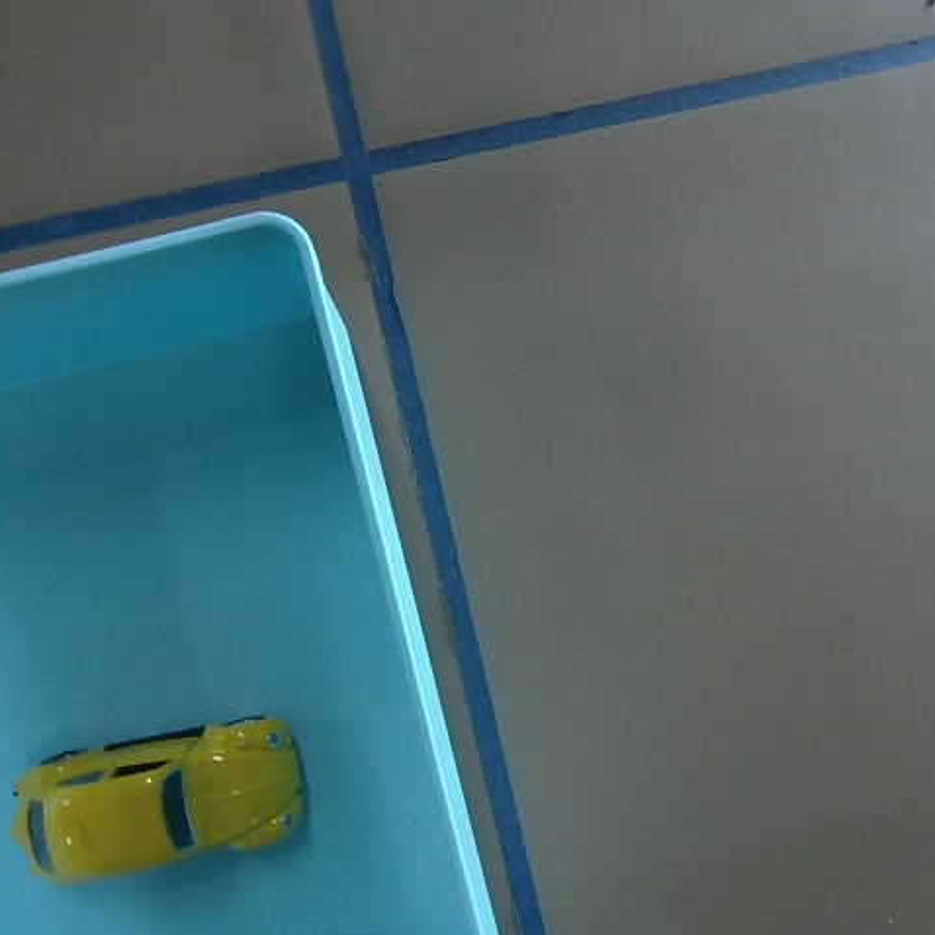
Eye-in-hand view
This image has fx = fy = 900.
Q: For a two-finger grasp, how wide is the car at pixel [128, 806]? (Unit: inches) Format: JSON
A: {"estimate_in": 2.0}
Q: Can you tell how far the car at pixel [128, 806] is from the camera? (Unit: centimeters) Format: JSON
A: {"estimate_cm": 32.8}
